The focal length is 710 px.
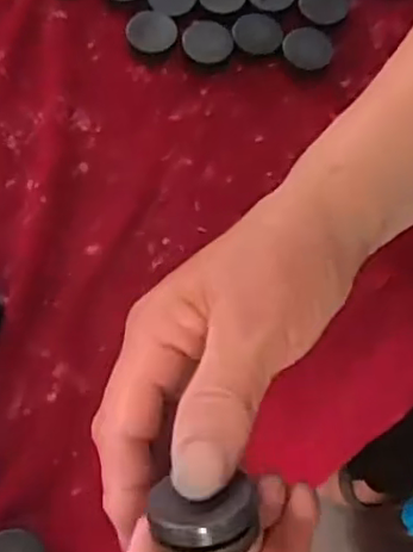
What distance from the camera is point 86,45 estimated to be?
1.505ft

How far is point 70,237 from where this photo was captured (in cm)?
42.0

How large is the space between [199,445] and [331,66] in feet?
1.047

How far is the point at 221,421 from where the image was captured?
0.226 m

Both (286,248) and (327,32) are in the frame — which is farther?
(327,32)

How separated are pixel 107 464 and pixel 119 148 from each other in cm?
24.8

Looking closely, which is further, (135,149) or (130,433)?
(135,149)

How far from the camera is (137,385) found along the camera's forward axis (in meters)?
0.245

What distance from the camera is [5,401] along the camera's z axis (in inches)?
14.85

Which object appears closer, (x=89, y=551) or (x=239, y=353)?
(x=239, y=353)

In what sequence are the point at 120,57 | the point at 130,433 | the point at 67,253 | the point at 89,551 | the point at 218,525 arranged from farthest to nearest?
the point at 120,57
the point at 67,253
the point at 89,551
the point at 130,433
the point at 218,525

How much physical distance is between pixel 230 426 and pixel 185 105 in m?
0.277

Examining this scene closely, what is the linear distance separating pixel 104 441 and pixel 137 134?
25.2 cm

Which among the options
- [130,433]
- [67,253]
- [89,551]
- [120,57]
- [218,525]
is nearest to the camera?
[218,525]

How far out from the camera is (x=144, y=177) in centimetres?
44.1

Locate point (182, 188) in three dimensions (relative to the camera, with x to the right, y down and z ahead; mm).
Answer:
(-15, -55, 442)

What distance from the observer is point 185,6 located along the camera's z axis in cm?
46.7

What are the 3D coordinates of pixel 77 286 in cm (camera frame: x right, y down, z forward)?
(-7.5, 0.6, 40.8)

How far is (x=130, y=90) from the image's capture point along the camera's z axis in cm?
45.8

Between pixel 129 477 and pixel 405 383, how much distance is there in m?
0.225

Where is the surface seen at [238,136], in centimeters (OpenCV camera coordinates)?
(2.0, -9.0, 45.5)

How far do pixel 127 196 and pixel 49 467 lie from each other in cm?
16.5

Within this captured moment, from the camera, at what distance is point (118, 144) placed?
44.5cm
